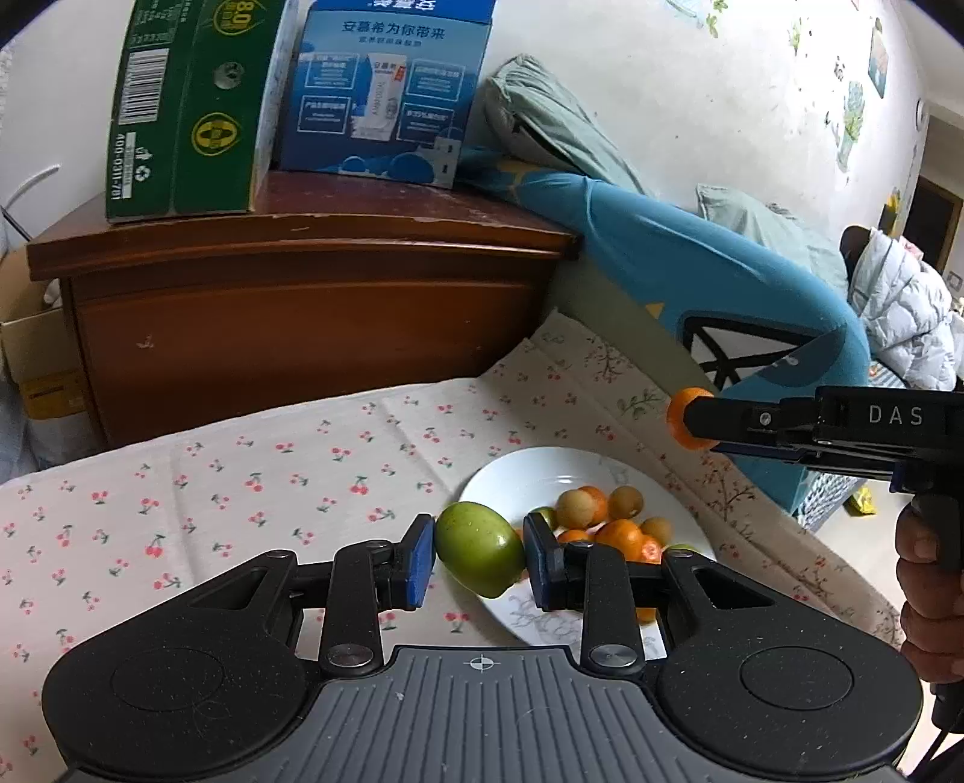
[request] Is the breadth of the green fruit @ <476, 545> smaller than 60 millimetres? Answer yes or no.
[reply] yes
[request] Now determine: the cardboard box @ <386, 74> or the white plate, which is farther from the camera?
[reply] the cardboard box
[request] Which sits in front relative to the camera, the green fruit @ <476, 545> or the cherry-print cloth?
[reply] the green fruit
